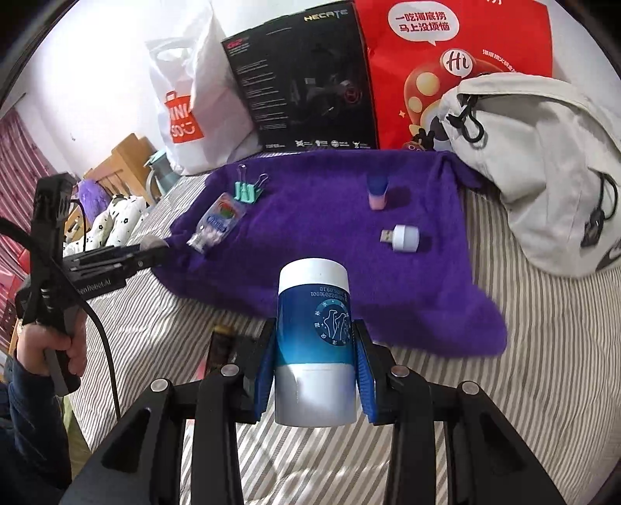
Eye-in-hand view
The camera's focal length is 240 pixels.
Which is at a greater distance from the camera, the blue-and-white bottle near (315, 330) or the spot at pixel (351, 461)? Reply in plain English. I'd go with the spot at pixel (351, 461).
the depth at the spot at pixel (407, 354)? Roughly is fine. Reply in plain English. Depth: 16 cm.
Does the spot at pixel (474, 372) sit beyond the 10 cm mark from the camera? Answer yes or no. yes
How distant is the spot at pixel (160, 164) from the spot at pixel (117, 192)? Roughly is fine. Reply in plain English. Straight line: 111 cm.
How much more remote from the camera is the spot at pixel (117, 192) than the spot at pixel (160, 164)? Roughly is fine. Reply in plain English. 62 cm more distance.
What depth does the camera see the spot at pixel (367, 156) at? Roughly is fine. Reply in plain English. The depth is 27 cm.
